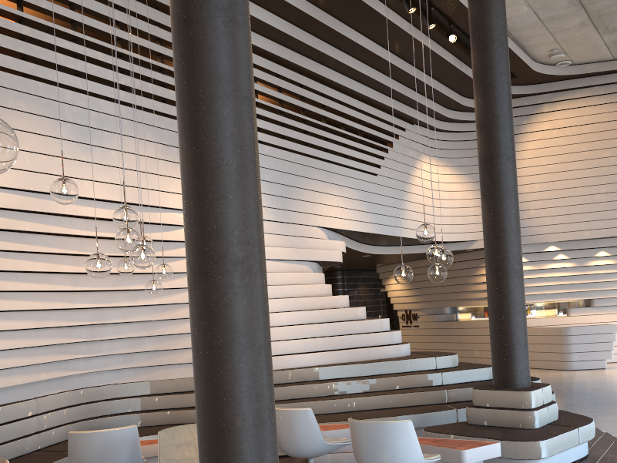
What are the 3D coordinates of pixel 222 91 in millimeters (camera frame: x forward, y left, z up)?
(3165, 386, 628)

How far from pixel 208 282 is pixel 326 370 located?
550 centimetres

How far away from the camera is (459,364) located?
9291 millimetres

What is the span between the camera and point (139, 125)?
7.58m

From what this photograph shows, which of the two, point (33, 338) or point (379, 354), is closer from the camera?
point (33, 338)

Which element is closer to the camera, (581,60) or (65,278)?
(65,278)

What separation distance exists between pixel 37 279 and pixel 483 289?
11339mm

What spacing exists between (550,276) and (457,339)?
3060mm

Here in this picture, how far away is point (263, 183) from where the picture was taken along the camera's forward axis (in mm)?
9373

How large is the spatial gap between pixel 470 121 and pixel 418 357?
24.5 ft

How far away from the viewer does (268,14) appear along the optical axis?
9.29 metres

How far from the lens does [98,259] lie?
4.37m

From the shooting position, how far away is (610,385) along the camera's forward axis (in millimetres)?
11237

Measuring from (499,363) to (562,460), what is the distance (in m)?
1.10

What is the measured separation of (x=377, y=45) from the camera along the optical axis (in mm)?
11145

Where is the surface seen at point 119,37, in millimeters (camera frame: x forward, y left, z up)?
(7621, 2038, 2071)

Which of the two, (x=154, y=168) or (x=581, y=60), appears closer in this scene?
(x=154, y=168)

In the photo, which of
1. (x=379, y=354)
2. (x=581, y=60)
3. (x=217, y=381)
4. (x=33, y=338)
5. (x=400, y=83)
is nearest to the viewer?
(x=217, y=381)

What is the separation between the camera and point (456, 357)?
8.88 metres

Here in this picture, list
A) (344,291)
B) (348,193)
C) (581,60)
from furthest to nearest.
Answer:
(344,291)
(581,60)
(348,193)

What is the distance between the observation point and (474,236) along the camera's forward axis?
48.2ft

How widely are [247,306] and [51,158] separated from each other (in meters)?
4.22

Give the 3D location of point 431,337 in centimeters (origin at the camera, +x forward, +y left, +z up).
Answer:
(1749, -322, -277)
